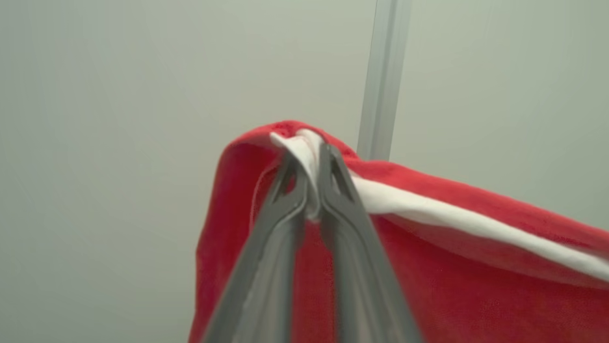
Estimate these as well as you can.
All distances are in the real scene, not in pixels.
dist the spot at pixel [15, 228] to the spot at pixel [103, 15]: 32.4 cm.
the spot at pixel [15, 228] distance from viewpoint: 44.3 cm.
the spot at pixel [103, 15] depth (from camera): 40.3 cm.
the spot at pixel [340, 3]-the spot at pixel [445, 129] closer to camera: The spot at pixel [340, 3].
